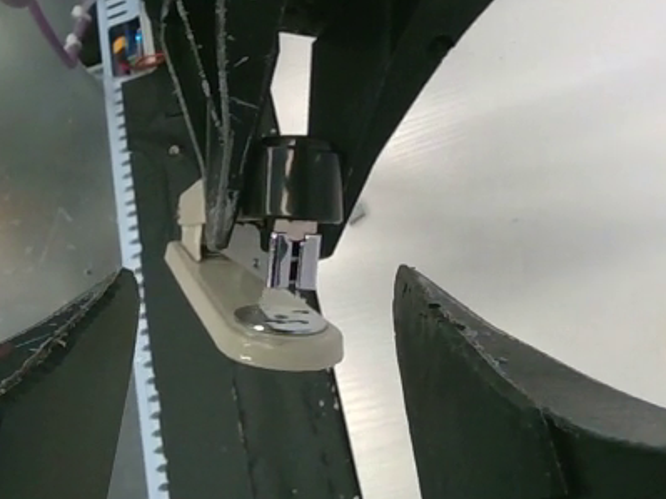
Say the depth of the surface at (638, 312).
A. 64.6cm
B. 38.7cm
B.

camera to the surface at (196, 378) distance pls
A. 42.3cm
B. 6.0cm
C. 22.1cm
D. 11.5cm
A.

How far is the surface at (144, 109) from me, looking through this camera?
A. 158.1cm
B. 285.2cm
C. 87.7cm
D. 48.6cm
D.

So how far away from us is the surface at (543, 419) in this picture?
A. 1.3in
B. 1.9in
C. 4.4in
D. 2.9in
D.

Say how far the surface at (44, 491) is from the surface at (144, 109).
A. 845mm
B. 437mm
B.

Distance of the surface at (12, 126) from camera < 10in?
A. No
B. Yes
A.

